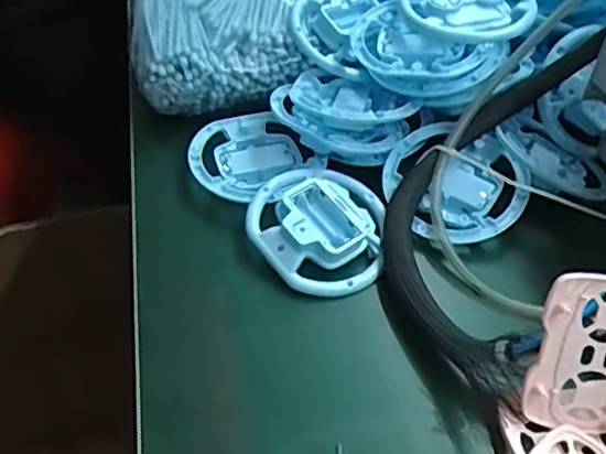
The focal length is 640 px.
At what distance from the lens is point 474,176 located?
19.29 inches

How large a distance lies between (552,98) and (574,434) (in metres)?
0.28

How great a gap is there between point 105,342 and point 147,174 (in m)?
0.58

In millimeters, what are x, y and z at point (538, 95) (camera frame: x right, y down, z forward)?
(184, -103, 499)

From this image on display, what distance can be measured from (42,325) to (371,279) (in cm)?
68.8

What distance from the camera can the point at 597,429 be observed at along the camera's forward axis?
352mm

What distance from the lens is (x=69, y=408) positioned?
1.09 m

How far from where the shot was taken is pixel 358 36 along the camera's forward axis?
1.684 feet

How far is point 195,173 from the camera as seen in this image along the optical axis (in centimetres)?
49.3

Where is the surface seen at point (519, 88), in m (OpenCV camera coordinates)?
(0.170, -0.108, 0.501)

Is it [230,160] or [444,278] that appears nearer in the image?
[444,278]

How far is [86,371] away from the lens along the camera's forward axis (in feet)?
3.46

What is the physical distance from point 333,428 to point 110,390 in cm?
82.7

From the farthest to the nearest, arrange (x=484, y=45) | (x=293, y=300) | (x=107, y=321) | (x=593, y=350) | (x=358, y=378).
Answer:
(x=107, y=321) → (x=484, y=45) → (x=293, y=300) → (x=358, y=378) → (x=593, y=350)

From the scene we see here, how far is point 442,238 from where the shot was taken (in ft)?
1.52

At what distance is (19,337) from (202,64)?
63.7cm

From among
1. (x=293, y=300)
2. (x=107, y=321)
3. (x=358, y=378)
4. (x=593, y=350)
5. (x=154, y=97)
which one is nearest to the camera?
(x=593, y=350)

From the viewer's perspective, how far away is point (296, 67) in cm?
54.8

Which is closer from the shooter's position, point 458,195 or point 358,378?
point 358,378

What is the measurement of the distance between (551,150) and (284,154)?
22.1 cm

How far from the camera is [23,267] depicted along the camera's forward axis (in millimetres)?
851

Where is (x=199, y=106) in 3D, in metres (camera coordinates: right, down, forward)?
(-0.089, -0.105, 0.555)

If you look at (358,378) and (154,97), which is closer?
(358,378)
